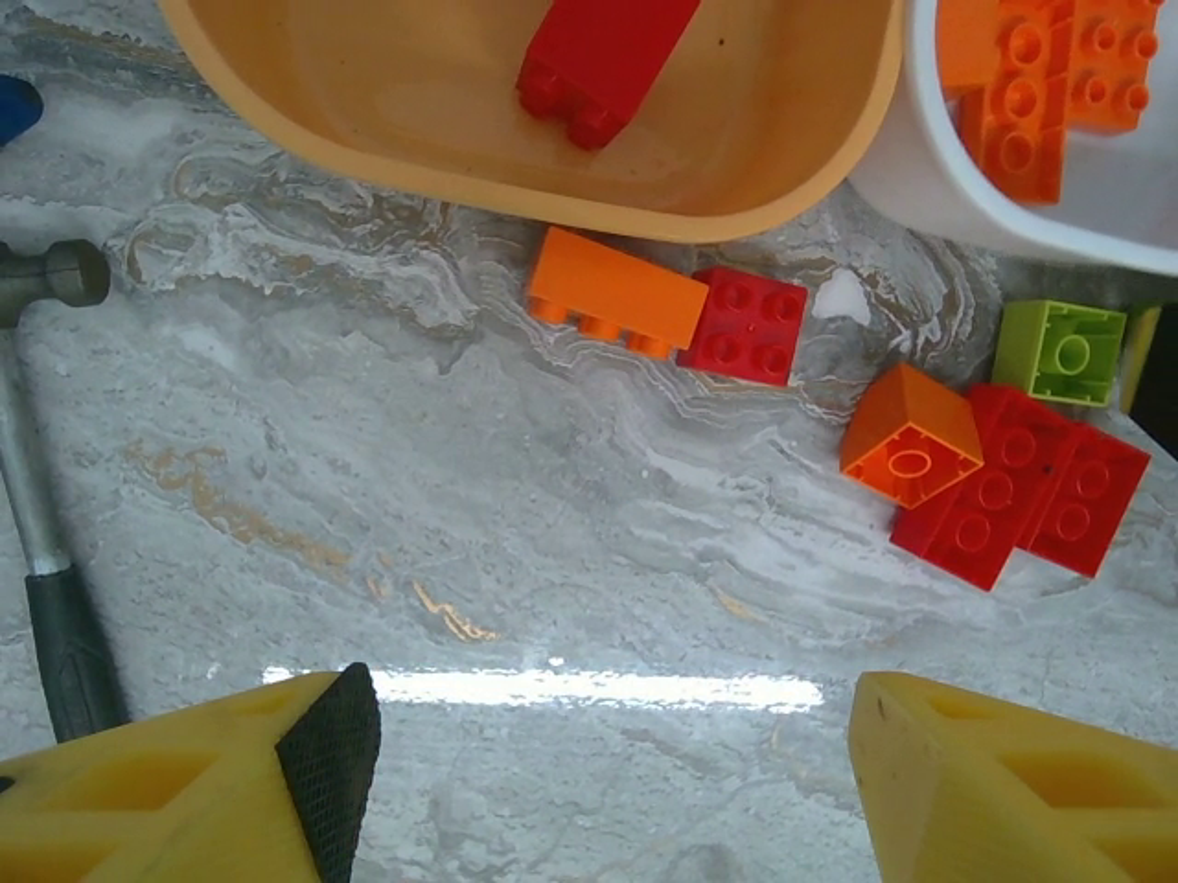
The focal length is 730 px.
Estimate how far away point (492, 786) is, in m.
0.248
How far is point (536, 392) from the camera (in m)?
0.230
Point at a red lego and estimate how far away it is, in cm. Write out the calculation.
Pixel: (750, 322)
Edges: (732, 377), (753, 274)
Size in pixels = sqrt((753 - 732)**2 + (377 - 274)**2) = 105 px
True size ~ 3.1 cm
Distance from the camera = focal length * true size / size in pixels = 730 * 3.1 / 105 = 21.6 cm
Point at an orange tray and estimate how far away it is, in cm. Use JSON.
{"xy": [391, 92], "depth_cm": 20.5}
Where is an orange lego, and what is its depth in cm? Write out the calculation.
Pixel: (619, 295)
Edges: (534, 268), (696, 324)
Size in pixels = sqrt((696 - 534)**2 + (324 - 268)**2) = 171 px
True size ~ 4.7 cm
Distance from the camera = focal length * true size / size in pixels = 730 * 4.7 / 171 = 20.1 cm
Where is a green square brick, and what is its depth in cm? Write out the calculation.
Pixel: (1057, 348)
Edges: (1000, 341), (1116, 362)
Size in pixels = sqrt((1116 - 1000)**2 + (362 - 341)**2) = 118 px
True size ~ 3.7 cm
Distance from the camera = focal length * true size / size in pixels = 730 * 3.7 / 118 = 22.9 cm
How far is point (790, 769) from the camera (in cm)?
26.8
